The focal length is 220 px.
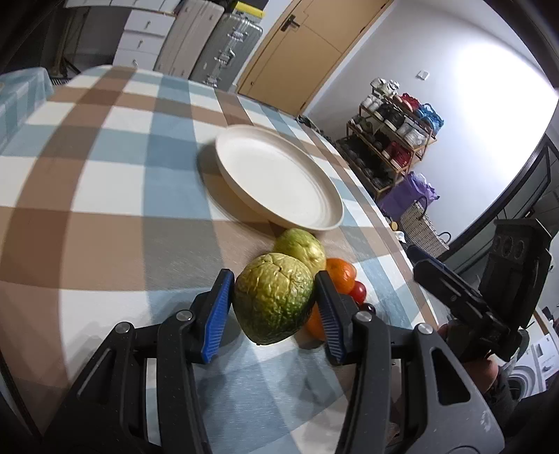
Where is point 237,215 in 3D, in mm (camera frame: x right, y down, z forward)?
(-35, -3, 209)

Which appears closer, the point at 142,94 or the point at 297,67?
the point at 142,94

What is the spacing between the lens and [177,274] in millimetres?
138

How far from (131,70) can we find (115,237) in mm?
415

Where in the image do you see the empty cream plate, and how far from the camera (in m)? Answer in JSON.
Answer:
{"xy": [275, 178], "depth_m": 0.288}

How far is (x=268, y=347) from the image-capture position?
137mm

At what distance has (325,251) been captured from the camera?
250 mm

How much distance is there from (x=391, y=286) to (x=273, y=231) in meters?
0.215

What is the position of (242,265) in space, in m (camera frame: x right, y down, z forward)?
(-0.026, 0.039, 0.175)

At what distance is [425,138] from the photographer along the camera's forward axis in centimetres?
122.8

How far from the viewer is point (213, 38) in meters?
1.087

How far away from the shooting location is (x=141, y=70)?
31.5 cm

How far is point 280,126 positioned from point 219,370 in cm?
48.0

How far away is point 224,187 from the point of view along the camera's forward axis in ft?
0.739

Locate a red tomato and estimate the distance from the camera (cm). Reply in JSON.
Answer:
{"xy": [358, 291], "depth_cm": 17.5}

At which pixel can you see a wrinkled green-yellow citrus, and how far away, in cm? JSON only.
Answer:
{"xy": [274, 302], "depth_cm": 9.8}

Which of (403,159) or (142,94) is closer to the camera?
(142,94)

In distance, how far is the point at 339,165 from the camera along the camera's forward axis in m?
0.523

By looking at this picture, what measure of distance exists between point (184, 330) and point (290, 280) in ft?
0.190

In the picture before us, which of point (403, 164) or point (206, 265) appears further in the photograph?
point (403, 164)
